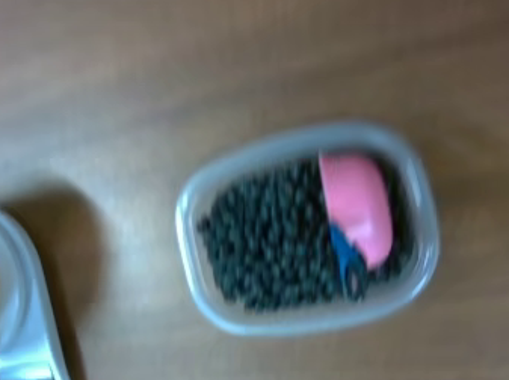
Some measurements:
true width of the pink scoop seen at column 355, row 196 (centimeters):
3
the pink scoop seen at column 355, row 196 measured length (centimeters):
7
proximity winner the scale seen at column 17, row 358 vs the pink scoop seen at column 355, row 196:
pink scoop
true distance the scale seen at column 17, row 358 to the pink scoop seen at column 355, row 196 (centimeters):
35
